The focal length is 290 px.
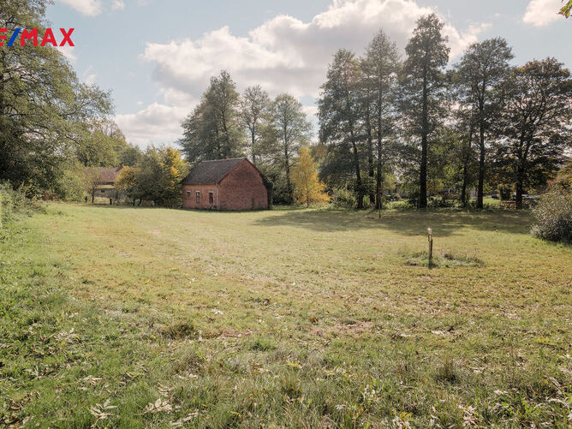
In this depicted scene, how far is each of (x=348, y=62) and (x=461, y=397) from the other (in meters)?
33.2

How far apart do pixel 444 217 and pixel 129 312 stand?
2409cm

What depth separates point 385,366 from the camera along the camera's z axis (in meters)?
3.79

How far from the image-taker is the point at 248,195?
1410 inches

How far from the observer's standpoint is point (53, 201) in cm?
3199

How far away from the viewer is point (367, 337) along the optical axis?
190 inches

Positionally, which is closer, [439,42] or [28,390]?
[28,390]

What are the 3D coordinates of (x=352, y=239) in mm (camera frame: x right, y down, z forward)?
(3339, 1241, 14486)

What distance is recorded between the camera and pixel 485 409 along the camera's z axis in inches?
113

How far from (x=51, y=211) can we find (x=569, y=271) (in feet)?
77.6

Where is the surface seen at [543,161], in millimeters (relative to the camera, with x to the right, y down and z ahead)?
(24077, -4979, 26497)

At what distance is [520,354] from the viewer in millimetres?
4110

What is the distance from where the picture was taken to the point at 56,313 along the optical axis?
15.7 ft

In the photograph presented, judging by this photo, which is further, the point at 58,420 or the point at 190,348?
the point at 190,348

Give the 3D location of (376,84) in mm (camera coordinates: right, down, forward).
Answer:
(9119, -13136, 29008)

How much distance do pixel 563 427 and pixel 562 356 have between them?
5.99 feet

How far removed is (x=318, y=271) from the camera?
8.83m

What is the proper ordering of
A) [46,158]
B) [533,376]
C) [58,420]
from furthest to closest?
[46,158], [533,376], [58,420]

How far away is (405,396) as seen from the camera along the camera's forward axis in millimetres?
3092

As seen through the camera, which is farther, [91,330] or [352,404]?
[91,330]

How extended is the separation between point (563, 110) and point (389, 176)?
54.8 ft

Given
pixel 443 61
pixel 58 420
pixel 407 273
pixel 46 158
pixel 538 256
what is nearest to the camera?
pixel 58 420

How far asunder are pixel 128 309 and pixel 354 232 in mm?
13422
